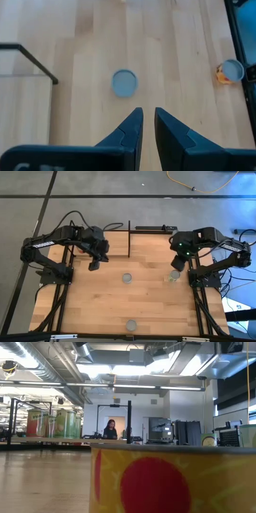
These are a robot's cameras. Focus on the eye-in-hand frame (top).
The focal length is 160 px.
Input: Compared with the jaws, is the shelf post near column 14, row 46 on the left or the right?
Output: Left.
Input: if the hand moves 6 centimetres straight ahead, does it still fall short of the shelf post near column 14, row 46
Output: Yes.
